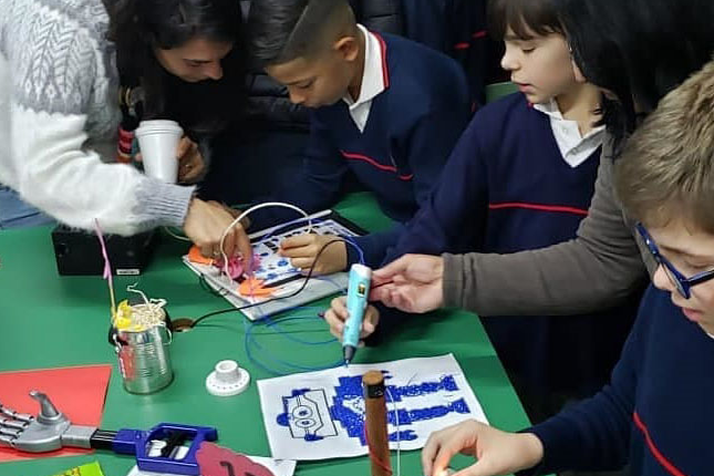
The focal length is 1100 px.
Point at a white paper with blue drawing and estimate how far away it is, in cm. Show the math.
Pixel: (341, 409)
Opposite edges: (265, 420), (473, 391)
Span in pixels = sqrt((473 - 265)^2 + (420 - 391)^2) = 210 px
Real span: about 26.7 cm
Distance = focal length * real span / span in pixels = 1100 * 26.7 / 210 = 139.9 cm
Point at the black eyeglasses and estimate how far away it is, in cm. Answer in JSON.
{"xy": [701, 277], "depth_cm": 103.3}
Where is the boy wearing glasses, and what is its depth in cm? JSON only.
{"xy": [700, 352], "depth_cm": 114.5}
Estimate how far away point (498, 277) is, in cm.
152.2
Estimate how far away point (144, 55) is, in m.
1.714
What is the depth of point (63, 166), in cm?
169.1
